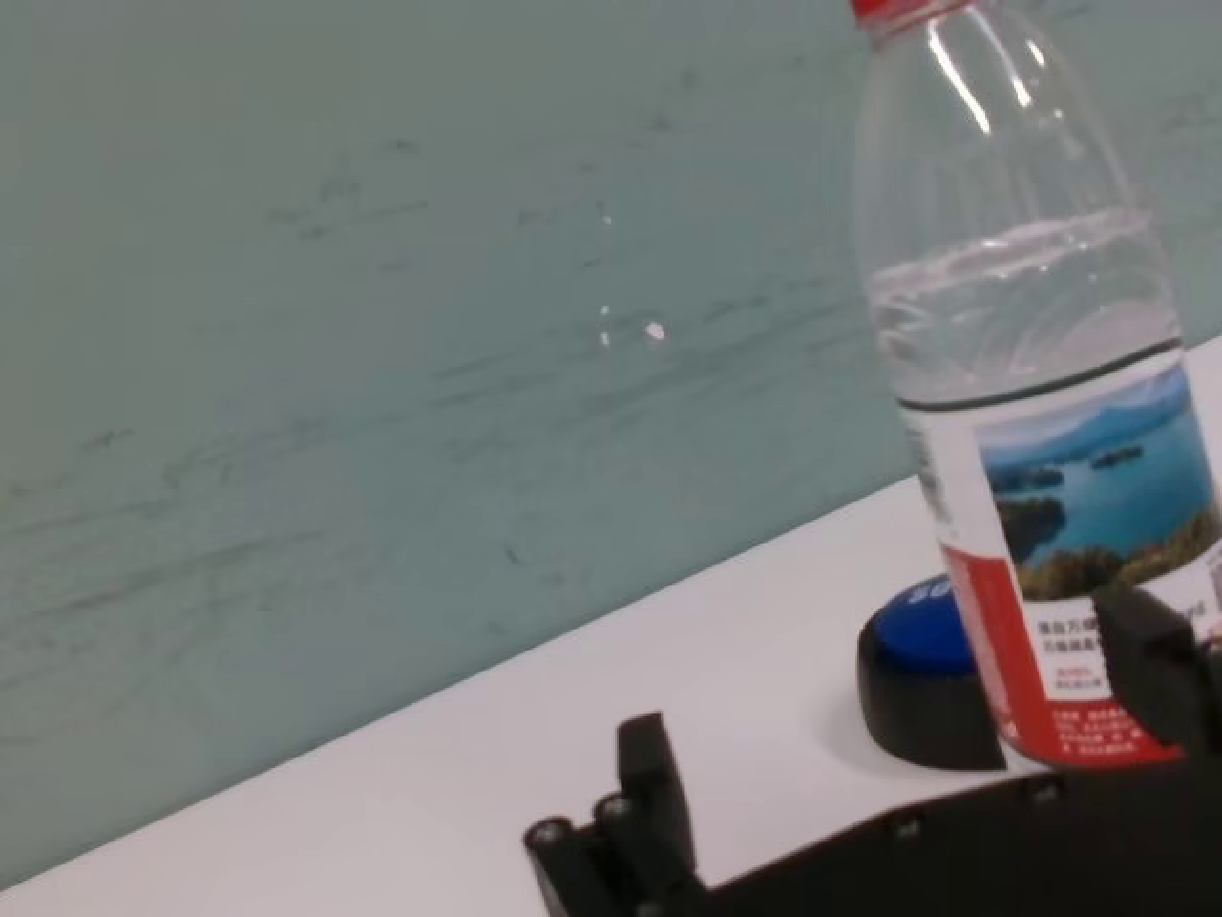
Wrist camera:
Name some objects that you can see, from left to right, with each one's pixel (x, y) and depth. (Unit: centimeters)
blue and black round object: [921, 690], 34.1 cm
clear plastic water bottle: [1014, 276], 23.1 cm

